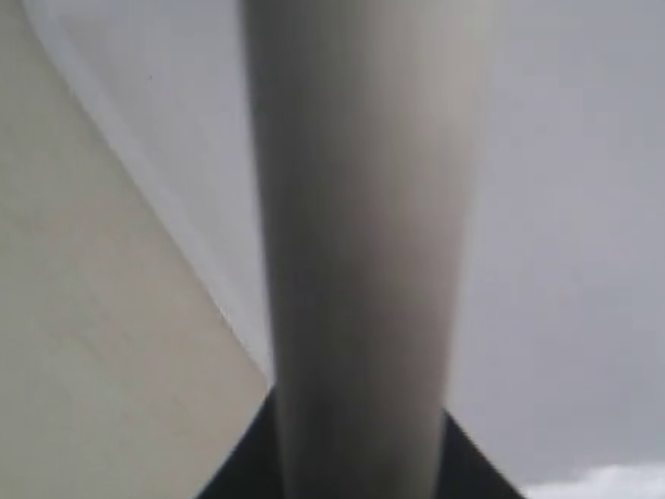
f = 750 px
Checking: how far is the tray at (644, 197) from my camera right now?
about 21.0cm
How far back from the lens is the point at (59, 249)?
about 21.4cm
How far apart, point to point, are the point at (97, 137) and the tray at (644, 197)?
about 15.2cm
